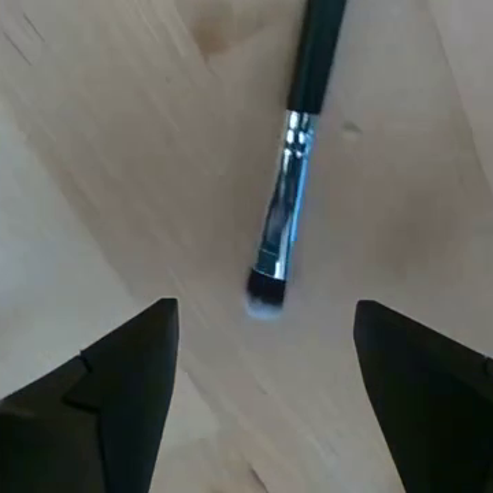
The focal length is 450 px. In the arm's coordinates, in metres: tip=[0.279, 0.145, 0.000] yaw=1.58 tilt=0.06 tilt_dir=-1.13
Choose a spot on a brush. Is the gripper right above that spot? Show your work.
Brush: at (303, 117)
Going straight down, the gripper lands at: (270, 296)
Offset right in the picture ≈ 0.005 m
Offset up in the picture ≈ 0.047 m
Picture right, in the arm's axes = (cos(yaw), sin(yaw)) = (cos(1.58), sin(1.58)) = (-0.009, 1.000)
Picture up, in the arm's axes = (-sin(yaw), cos(yaw)) = (-1.000, -0.009)
Move = offset right * picture right + offset up * picture up = 0.005 * (-0.009, 1.000) + 0.047 * (-1.000, -0.009) = (-0.047, 0.005) m
New position = tip + move = (0.279, 0.145) + (-0.047, 0.005) = (0.232, 0.150) m
Length of the move = sqrt((-0.047)^2 + 0.005^2) = 0.047 m
Lined up (within 0.02 m)? 0.047 >= 0.02, so no
